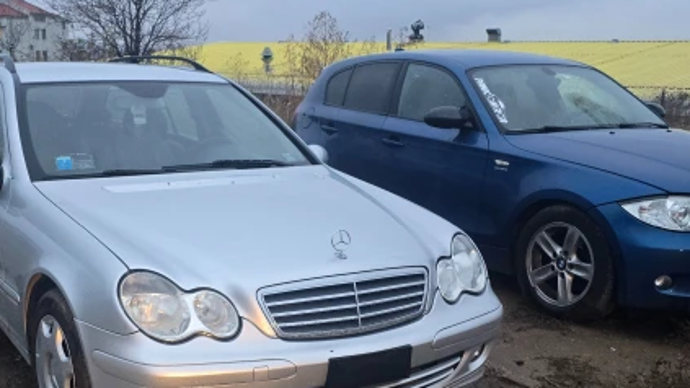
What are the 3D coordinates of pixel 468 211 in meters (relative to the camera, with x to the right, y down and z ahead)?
(0.82, 0.12, 5.96)

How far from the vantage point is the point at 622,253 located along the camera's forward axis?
495cm

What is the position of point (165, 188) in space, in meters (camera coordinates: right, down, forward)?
(-0.83, -0.03, 3.98)

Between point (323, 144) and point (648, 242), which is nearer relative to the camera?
point (648, 242)

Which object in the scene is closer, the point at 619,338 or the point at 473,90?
the point at 619,338

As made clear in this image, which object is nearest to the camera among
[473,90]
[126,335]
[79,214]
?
[126,335]

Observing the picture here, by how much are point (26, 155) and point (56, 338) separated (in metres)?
1.08

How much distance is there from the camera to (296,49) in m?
26.0

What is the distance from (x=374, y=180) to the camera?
268 inches

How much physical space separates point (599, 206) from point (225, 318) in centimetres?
274

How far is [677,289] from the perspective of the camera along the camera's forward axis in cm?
490

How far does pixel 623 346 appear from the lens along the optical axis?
5023 mm

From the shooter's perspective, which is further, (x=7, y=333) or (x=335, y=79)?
(x=335, y=79)

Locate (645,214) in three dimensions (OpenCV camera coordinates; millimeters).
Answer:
(1633, 119, 4947)

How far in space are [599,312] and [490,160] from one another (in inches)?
48.5

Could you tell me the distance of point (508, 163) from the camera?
18.6 ft

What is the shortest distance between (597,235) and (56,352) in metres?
3.11

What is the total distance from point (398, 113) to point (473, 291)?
10.3ft

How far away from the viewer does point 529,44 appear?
4341 centimetres

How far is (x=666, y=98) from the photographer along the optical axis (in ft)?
81.6

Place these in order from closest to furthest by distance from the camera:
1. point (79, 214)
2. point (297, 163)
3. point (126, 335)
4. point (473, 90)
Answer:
point (126, 335) → point (79, 214) → point (297, 163) → point (473, 90)

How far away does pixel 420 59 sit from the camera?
680 centimetres

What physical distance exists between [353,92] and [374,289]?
415 centimetres
